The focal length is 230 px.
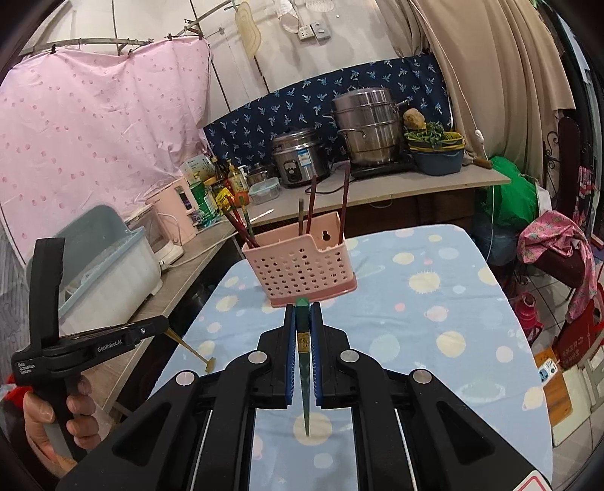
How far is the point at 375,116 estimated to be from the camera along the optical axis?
0.76 meters

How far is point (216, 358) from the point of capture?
1.319 ft

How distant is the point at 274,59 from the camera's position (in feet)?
3.35

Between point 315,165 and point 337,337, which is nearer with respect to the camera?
point 337,337

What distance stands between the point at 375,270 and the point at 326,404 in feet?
1.43

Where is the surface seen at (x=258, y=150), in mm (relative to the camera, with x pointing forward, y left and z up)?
(1299, 275, 625)

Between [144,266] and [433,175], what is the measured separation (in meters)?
1.00

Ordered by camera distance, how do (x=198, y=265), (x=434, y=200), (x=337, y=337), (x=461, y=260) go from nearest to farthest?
1. (x=337, y=337)
2. (x=461, y=260)
3. (x=198, y=265)
4. (x=434, y=200)

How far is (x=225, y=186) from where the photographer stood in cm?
119.2

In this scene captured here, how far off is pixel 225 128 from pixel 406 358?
1.45 metres

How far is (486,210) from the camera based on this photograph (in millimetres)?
766

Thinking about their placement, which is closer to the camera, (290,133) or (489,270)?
(489,270)

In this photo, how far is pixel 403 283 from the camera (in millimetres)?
414

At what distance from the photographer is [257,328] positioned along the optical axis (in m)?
0.44

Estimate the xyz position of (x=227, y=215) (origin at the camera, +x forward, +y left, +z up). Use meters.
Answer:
(0.438, 0.149, 0.075)

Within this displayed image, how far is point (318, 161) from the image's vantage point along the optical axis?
1028 millimetres

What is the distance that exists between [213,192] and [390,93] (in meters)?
1.00
